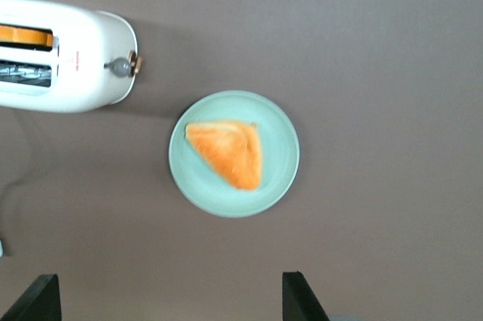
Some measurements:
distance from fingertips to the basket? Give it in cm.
I don't see the basket anywhere in the frame.
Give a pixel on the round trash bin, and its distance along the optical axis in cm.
No round trash bin in view, so I can't say.
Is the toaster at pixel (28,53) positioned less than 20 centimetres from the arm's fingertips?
no
